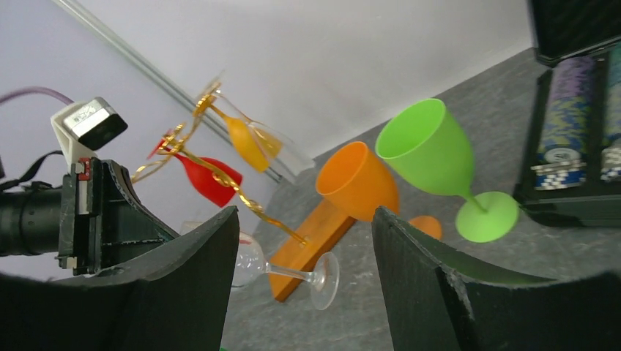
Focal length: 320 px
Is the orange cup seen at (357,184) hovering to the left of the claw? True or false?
False
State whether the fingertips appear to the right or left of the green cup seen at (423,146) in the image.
left
